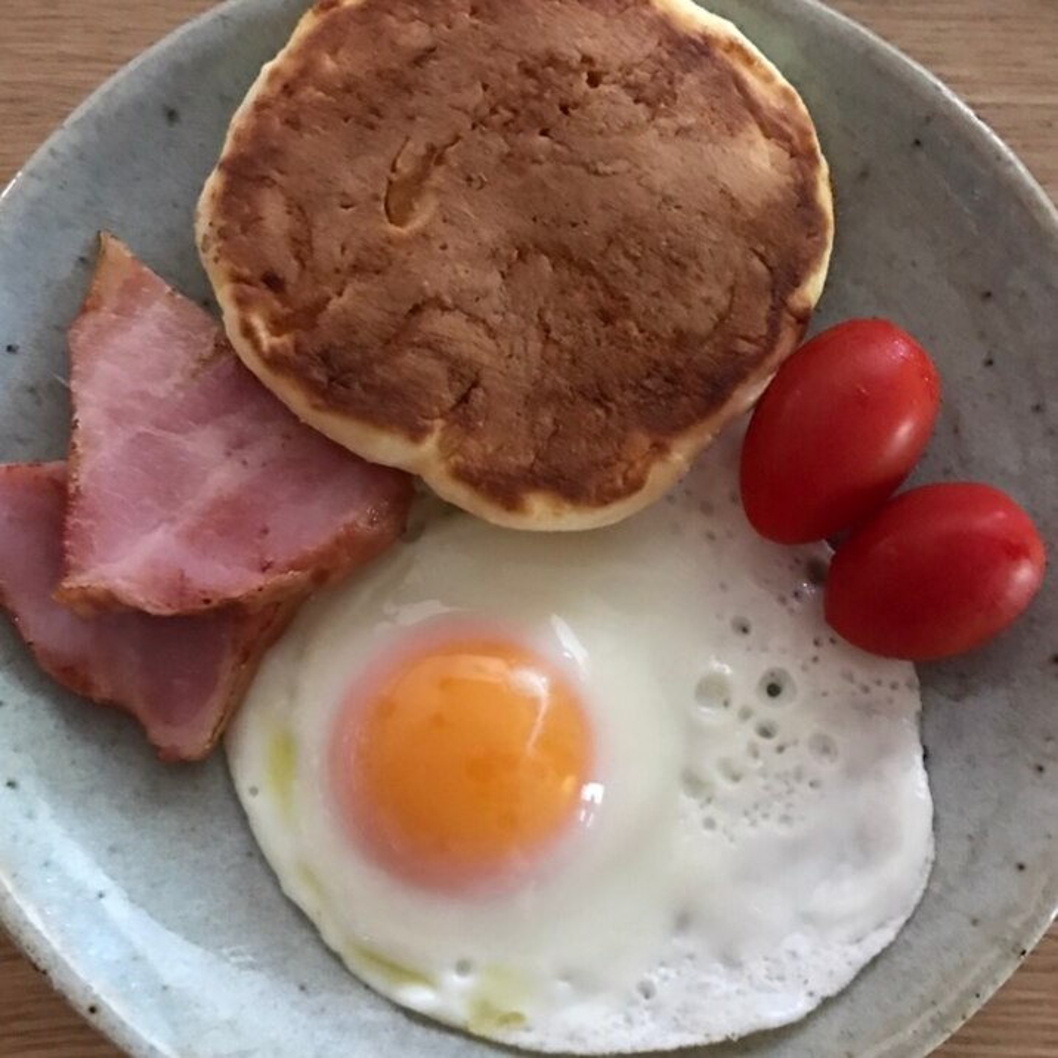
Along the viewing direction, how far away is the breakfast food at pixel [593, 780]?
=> 30.0 centimetres
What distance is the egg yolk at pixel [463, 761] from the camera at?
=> 29.4 centimetres
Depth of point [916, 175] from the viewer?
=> 31.3 centimetres
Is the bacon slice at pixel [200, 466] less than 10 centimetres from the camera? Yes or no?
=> No
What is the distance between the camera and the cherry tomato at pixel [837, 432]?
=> 28.8 centimetres
